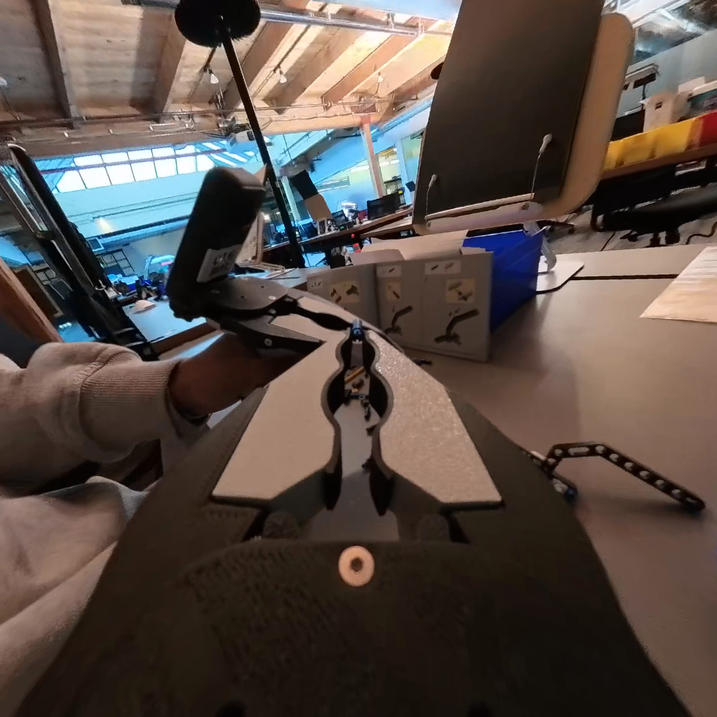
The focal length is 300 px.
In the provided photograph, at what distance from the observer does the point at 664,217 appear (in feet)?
5.596

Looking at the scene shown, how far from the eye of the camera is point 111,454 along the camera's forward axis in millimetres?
275

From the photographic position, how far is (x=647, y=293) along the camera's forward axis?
15.96 inches

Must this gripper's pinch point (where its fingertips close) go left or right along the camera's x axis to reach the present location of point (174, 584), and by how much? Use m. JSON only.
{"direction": "left", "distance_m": 0.029}

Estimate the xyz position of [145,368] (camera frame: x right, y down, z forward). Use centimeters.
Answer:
(-18.6, 0.9, 26.3)

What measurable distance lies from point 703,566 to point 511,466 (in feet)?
0.569

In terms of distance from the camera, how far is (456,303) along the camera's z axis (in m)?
0.373

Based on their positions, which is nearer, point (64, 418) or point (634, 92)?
point (64, 418)

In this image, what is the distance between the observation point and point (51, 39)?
3021 mm

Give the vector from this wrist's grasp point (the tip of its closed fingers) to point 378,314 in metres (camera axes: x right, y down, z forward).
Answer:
(0.032, -0.057, 0.335)

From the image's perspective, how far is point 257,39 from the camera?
13.537 feet

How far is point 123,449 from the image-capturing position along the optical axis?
0.277m

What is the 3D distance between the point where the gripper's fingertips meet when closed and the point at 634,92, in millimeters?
5015

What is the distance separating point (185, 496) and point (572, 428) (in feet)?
0.913

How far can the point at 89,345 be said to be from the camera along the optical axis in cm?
27.9

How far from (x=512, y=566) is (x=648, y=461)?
0.758ft

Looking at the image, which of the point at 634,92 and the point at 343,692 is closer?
the point at 343,692

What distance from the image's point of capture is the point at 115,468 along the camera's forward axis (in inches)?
14.24

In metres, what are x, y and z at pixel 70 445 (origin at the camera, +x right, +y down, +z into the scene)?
(-0.249, 0.075, 0.260)

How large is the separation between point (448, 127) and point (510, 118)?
0.433 ft

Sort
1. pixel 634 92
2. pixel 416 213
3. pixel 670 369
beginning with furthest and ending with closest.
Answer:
1. pixel 634 92
2. pixel 416 213
3. pixel 670 369

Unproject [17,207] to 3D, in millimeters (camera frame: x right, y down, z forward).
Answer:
(-4560, -2024, 4021)

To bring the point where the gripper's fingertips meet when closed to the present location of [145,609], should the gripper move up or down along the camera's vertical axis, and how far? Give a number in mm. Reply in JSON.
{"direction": "down", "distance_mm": 52}

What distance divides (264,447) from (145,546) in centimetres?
2.8

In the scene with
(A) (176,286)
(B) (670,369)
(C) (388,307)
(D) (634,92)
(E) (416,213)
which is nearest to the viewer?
(A) (176,286)

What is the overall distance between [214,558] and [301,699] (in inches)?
0.93

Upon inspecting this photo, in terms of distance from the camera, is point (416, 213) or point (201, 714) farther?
point (416, 213)
